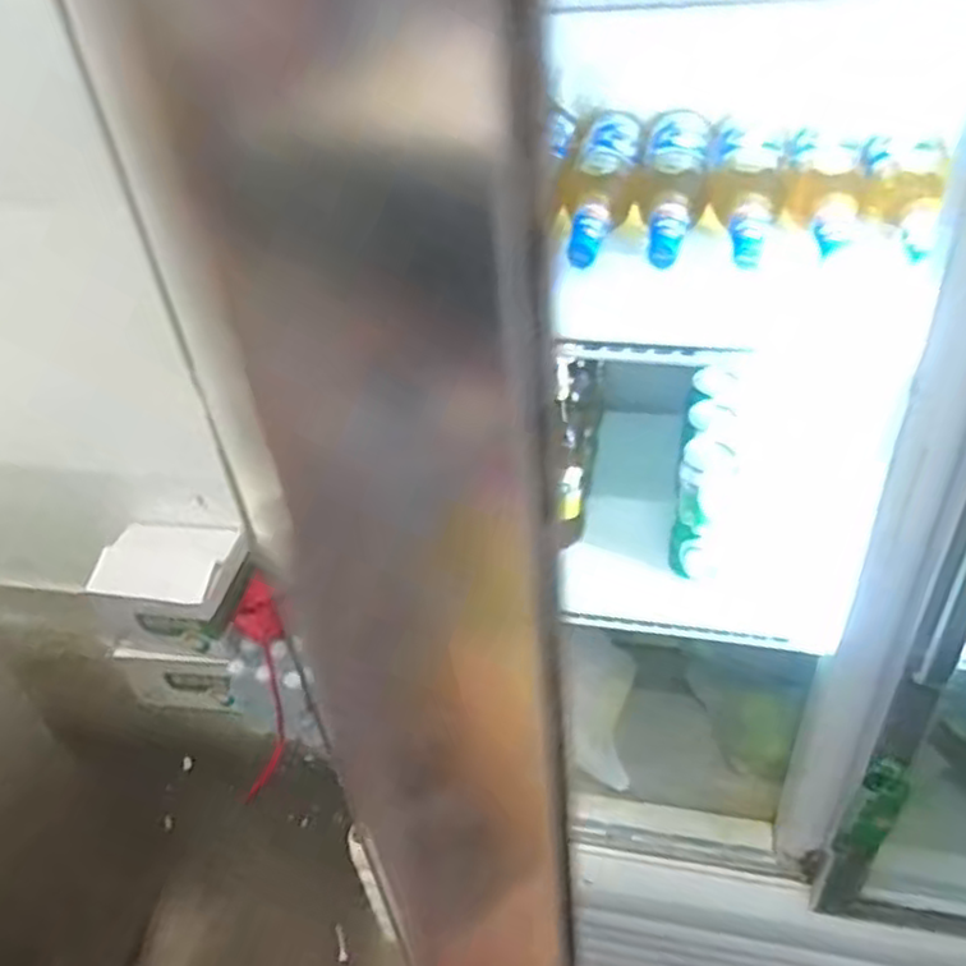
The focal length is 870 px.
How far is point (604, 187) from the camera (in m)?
0.852
